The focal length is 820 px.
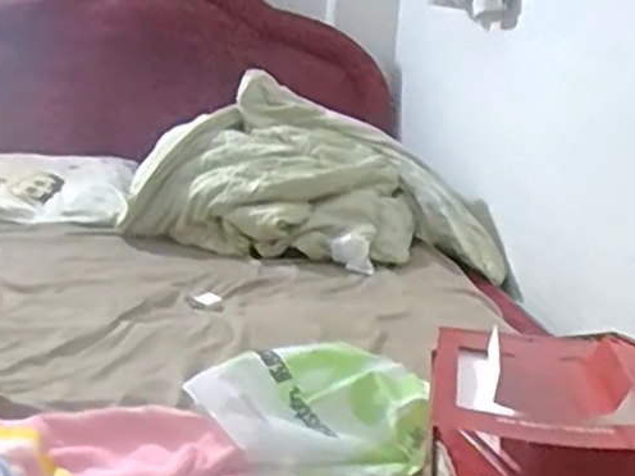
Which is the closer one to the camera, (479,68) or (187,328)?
(187,328)

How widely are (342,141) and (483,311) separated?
0.565 m

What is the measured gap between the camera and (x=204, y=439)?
1.085 metres

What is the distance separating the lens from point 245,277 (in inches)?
66.53

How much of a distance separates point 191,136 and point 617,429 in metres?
1.403

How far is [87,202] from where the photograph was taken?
1.989 metres

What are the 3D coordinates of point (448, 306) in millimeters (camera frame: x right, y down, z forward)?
(245, 127, 1546)

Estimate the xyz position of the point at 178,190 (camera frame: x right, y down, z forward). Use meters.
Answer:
(-0.308, -0.107, 1.822)

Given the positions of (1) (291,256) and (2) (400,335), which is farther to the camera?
(1) (291,256)

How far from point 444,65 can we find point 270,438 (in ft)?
4.323

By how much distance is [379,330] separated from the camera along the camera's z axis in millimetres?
1433

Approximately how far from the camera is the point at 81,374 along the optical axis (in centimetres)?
130.4

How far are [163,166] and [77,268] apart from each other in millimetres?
295

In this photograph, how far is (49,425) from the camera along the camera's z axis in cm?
102.7

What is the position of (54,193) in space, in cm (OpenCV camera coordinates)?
(-64.7, -10.9, 201.8)

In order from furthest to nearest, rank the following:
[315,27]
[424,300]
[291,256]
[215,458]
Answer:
[315,27] → [291,256] → [424,300] → [215,458]

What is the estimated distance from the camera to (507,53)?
1832mm

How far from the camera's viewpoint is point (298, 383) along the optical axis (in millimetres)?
1125

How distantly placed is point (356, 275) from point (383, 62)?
3.142ft

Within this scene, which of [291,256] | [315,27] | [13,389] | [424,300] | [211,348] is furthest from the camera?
[315,27]

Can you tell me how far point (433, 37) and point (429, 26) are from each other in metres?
0.040

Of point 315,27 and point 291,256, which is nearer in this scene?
point 291,256

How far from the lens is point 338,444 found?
1066mm
